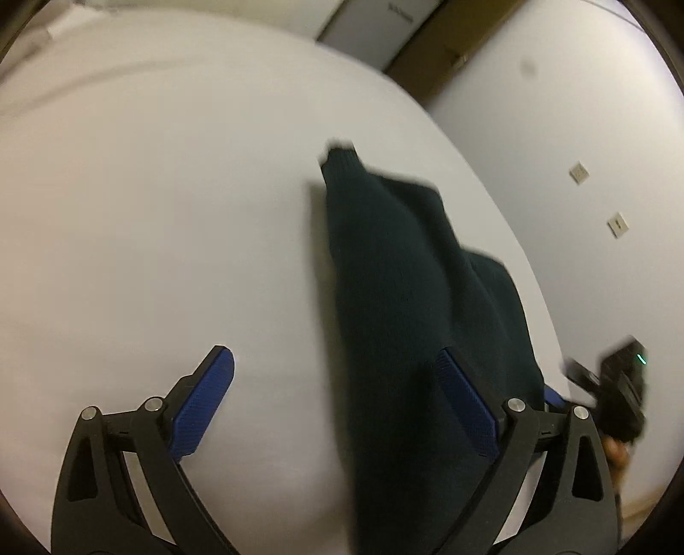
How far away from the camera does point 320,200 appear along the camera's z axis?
0.26 meters

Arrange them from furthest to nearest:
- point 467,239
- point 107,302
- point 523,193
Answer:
point 523,193, point 467,239, point 107,302

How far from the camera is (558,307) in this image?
1029 millimetres

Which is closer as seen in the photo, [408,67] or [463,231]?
[463,231]

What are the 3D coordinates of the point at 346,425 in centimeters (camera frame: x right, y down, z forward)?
(0.8, 9.3, 15.1)

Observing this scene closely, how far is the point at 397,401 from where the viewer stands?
5.44 inches

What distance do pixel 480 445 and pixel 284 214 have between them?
0.21m

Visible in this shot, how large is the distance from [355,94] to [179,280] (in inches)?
27.00

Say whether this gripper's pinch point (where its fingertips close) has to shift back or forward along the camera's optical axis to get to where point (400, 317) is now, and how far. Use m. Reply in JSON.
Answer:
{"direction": "forward", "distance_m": 0.026}

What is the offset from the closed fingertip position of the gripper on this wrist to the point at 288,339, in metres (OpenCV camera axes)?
(-0.028, 0.003, 0.032)

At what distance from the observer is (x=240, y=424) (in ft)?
0.39

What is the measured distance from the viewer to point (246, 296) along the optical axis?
162 millimetres

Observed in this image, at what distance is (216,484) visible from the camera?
0.312 feet

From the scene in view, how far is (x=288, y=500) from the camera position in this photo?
0.11 metres

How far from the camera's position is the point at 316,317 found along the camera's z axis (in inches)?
7.18

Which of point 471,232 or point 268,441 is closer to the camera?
point 268,441

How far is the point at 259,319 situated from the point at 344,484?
11.8 centimetres

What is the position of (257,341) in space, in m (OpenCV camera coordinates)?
(-0.046, 0.037, 0.151)

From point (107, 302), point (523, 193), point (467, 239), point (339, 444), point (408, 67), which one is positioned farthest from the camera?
point (408, 67)

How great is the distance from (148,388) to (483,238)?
543mm

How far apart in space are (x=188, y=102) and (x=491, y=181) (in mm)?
1779

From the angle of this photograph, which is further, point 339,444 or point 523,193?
point 523,193

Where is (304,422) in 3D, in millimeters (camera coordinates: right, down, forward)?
(-18, 84, 139)

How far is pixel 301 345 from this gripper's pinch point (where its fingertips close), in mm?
42

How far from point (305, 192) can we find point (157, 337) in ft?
0.61

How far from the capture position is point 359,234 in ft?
0.60

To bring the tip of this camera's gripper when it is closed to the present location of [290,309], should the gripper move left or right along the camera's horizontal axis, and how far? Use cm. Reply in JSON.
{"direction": "left", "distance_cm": 2.9}
